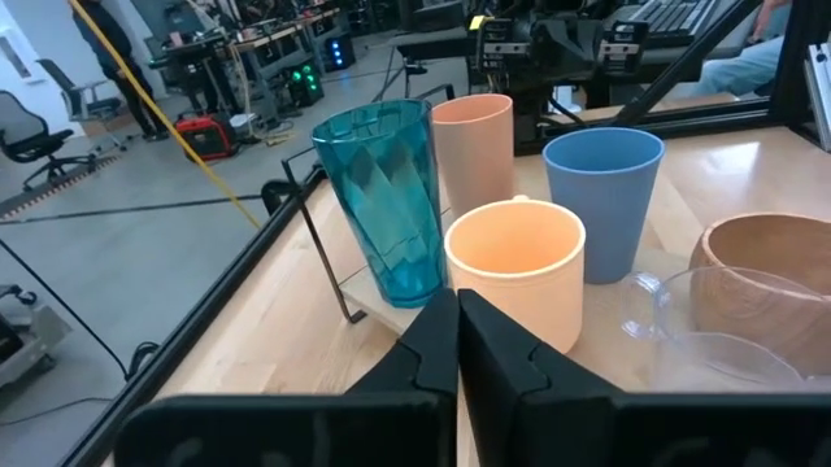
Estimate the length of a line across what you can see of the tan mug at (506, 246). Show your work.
Actual span ≈ 9.0 cm
Opposite edges: (459, 218), (582, 291)
Span in pixels = sqrt((582 - 459)^2 + (291 - 218)^2) = 143 px
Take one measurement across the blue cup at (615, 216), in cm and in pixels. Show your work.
Actual span ≈ 11.5 cm
Opposite edges: (599, 129), (627, 273)
Span in pixels = sqrt((627 - 599)^2 + (273 - 129)^2) = 147 px
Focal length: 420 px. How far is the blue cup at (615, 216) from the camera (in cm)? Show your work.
Depth = focal length * actual span / span in pixels = 420 * 11.5 / 147 = 32.9 cm
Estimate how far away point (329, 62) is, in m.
5.221
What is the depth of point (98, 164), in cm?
448.3
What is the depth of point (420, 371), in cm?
6.4
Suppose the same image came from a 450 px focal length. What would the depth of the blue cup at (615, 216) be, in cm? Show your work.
Depth = focal length * actual span / span in pixels = 450 * 11.5 / 147 = 35.2 cm
